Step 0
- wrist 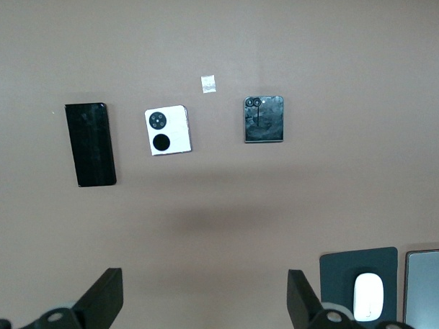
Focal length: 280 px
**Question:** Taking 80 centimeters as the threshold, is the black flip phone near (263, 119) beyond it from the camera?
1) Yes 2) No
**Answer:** 2

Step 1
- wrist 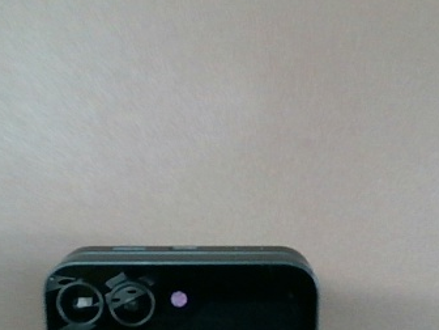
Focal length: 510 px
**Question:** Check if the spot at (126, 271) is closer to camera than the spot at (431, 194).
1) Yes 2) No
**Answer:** 1

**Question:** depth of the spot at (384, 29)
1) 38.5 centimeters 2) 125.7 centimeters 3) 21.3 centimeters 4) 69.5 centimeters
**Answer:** 3

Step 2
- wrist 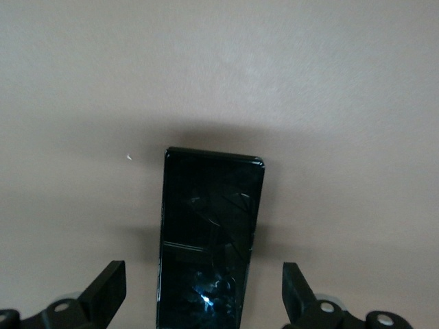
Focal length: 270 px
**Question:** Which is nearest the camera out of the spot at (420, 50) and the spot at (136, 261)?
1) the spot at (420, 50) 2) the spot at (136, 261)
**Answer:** 1

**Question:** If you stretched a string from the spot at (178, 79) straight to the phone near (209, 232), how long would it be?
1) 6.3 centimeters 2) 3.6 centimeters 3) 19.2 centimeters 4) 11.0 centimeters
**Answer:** 4

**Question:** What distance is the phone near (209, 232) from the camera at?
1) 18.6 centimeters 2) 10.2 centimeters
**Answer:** 1

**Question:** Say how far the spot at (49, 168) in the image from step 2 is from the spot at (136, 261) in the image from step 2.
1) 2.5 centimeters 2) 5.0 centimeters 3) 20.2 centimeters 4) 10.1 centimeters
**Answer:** 4

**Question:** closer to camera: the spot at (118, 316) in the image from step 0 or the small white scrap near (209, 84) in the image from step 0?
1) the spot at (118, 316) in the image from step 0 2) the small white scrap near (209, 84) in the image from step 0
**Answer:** 2

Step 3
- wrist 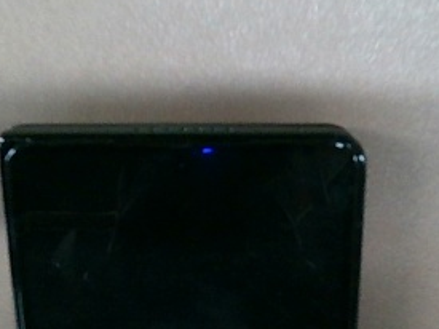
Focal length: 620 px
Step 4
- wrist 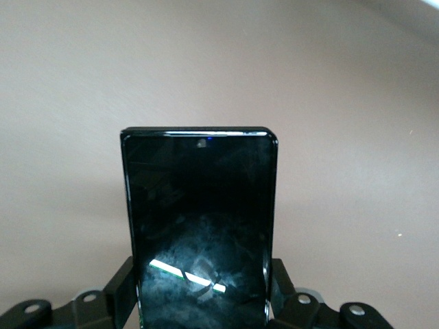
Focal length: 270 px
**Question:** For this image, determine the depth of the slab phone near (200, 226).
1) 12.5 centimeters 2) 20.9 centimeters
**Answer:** 1

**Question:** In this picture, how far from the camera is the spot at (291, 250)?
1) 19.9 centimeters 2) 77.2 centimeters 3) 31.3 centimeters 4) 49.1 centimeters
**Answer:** 3

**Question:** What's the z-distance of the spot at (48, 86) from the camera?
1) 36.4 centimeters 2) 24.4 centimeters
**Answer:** 2

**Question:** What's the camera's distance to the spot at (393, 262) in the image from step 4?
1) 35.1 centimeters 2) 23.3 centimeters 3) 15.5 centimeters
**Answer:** 1

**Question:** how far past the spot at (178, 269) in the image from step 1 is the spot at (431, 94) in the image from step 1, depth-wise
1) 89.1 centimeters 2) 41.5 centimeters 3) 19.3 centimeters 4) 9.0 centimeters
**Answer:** 4

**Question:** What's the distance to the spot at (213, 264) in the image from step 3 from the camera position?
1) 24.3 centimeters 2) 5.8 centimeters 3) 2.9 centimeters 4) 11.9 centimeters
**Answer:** 4

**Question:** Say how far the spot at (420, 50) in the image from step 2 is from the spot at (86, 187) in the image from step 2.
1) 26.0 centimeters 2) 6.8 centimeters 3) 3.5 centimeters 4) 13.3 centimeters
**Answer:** 1

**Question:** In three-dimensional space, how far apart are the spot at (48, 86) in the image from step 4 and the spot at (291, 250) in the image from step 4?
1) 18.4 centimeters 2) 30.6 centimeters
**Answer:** 2

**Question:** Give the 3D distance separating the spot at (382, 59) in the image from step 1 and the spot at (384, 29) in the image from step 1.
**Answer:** 1.2 centimeters.

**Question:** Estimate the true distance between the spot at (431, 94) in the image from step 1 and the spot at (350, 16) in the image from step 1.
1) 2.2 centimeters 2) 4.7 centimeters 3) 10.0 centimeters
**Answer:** 2

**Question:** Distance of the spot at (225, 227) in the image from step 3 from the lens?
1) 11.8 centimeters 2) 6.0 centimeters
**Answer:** 1

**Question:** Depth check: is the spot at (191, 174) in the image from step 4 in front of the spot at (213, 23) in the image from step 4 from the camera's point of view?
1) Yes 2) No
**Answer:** 1

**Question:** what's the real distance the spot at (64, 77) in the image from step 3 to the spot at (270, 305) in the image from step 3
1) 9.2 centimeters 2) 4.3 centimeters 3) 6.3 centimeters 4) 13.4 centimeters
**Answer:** 3

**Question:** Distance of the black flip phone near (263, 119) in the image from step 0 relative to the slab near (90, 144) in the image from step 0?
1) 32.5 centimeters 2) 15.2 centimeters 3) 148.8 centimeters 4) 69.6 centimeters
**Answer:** 1

